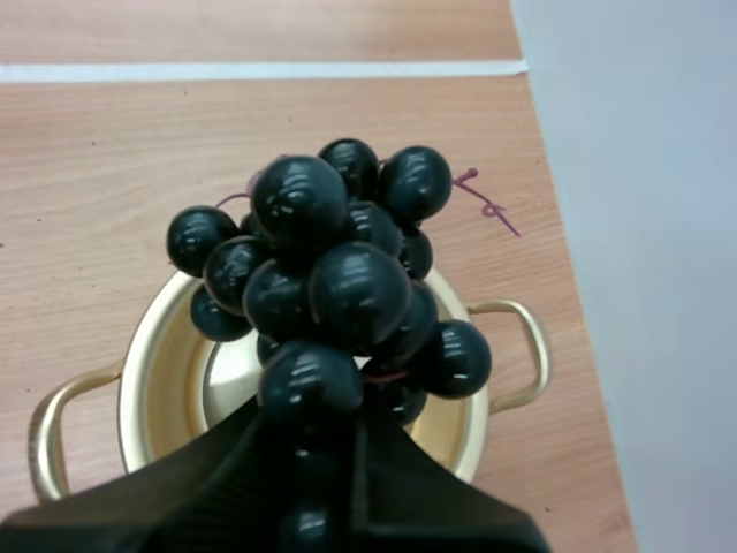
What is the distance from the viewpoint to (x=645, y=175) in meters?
0.258

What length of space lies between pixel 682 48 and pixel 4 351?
1.280ft

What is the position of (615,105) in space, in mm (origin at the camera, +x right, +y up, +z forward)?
(151, 108, 273)

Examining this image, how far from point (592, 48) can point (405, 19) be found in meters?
0.136

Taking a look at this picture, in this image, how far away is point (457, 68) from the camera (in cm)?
33.6

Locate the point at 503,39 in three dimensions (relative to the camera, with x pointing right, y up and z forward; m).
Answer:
(0.105, 0.192, 0.351)

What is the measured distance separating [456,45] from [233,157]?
0.632ft

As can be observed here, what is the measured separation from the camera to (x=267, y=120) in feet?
0.967

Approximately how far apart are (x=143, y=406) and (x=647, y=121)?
0.979ft

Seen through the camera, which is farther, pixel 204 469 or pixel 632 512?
pixel 632 512

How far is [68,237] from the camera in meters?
0.254

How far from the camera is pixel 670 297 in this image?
25.0cm

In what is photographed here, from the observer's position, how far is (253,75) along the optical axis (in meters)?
0.299

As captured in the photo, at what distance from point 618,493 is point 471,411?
168mm

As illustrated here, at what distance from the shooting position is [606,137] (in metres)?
0.282

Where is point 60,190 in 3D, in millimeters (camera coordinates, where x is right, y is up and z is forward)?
(-181, 53, 258)

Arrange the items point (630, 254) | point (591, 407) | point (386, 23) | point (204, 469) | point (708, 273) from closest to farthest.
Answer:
point (204, 469) → point (708, 273) → point (630, 254) → point (591, 407) → point (386, 23)

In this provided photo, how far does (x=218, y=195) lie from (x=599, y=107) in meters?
0.249

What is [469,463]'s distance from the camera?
20.4 centimetres

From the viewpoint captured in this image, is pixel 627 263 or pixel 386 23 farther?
pixel 386 23

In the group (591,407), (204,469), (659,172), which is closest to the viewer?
(204,469)

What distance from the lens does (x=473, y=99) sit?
0.334 m
